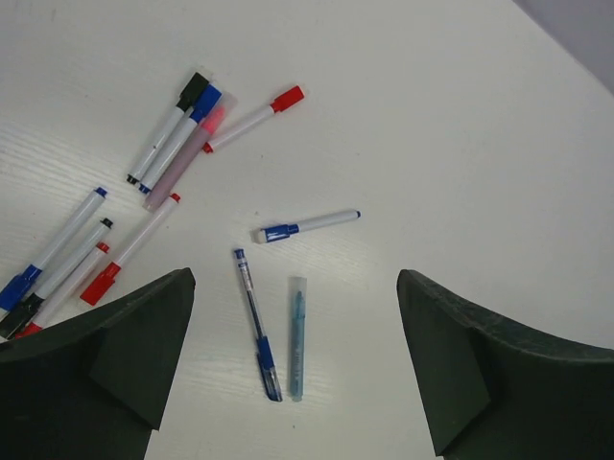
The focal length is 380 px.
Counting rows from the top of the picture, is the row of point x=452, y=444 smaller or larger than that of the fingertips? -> Larger.
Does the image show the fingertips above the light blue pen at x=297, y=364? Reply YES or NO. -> YES.
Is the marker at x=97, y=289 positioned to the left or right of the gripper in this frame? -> Left.
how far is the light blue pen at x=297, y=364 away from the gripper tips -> 9.3 inches.
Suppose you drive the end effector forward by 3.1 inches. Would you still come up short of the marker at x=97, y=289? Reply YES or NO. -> NO.
